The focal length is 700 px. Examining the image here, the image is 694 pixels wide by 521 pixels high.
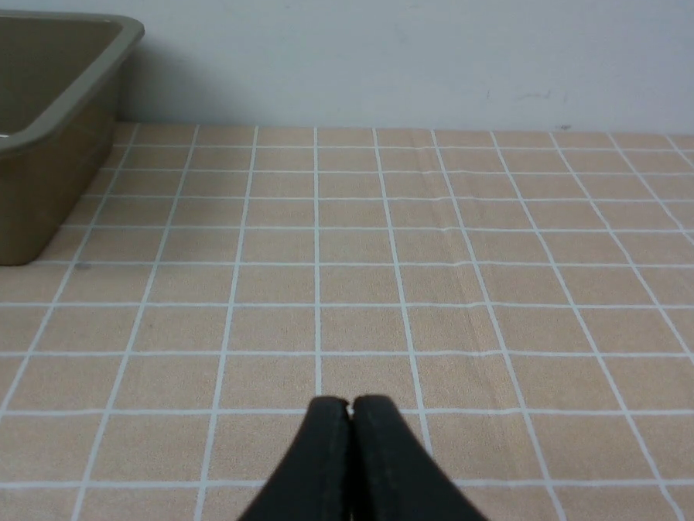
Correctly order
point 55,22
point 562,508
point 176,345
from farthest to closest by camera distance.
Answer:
point 55,22, point 176,345, point 562,508

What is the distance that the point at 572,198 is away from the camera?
537 millimetres

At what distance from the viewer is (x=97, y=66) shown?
0.458 metres

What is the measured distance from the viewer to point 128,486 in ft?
1.001

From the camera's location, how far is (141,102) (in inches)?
24.23

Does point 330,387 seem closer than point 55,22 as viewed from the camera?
Yes

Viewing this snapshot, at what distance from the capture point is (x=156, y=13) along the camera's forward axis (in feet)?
1.860

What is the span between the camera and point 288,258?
1.493ft

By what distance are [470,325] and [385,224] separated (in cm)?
11.6

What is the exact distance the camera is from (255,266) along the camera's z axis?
44.7 centimetres

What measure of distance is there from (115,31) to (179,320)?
25.2 centimetres

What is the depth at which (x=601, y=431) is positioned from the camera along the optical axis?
13.58 inches

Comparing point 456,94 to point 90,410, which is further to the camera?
point 456,94

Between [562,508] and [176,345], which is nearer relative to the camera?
[562,508]

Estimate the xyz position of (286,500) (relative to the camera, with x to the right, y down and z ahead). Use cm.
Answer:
(-0.7, 2.8, 8.2)

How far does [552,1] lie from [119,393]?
1.476 ft

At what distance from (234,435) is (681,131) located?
0.514m

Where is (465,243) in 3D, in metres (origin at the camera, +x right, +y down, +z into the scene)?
(0.081, -0.012, 0.480)

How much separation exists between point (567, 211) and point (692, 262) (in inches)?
3.54

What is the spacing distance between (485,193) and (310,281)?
0.178 metres

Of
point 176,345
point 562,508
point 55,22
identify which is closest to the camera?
point 562,508

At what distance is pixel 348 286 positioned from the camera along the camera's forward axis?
0.433 m

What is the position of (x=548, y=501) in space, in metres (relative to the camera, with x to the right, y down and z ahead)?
(0.088, 0.105, 0.309)
